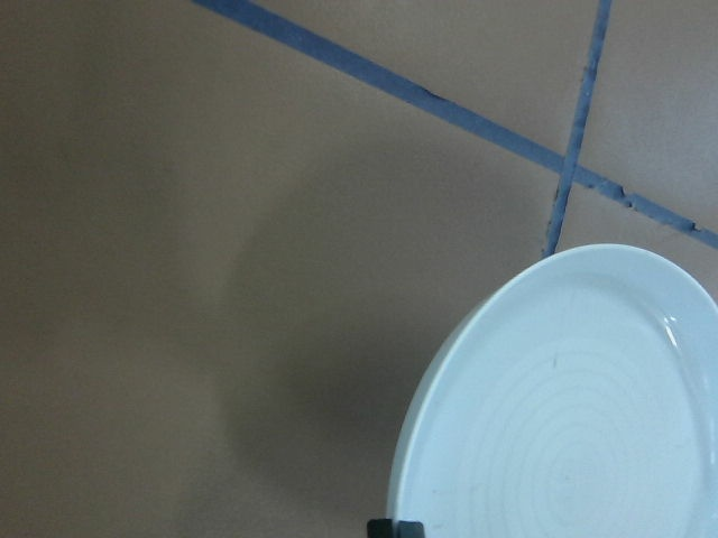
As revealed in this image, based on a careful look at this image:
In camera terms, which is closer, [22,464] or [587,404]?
[22,464]

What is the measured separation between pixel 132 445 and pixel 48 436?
0.03 m

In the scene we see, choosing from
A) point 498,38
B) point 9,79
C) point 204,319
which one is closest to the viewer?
point 9,79

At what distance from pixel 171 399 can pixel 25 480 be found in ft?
0.18

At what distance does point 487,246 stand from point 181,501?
183mm

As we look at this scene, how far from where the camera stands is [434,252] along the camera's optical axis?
253 millimetres

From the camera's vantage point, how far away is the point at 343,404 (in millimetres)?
237

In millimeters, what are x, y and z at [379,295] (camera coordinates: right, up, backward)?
(9, -11, -241)

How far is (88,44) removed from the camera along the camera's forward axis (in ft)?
0.58

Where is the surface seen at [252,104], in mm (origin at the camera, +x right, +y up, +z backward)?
(-42, 66, -206)

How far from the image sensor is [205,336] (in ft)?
0.67

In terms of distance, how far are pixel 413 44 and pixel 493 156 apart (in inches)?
2.68

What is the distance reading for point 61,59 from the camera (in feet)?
0.57

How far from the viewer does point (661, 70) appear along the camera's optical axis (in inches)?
12.63

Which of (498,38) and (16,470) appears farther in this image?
(498,38)

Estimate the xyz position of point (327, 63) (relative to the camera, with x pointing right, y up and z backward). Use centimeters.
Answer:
(-1.4, 8.8, -21.9)

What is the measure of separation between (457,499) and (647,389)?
0.10 metres

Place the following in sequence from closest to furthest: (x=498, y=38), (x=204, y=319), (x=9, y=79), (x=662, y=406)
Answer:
(x=9, y=79)
(x=204, y=319)
(x=662, y=406)
(x=498, y=38)

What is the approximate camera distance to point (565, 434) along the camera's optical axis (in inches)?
8.55

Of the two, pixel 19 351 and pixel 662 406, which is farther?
pixel 662 406

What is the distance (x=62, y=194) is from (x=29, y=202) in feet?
0.03

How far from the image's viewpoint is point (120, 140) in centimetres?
18.5

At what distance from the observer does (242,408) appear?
0.705 ft
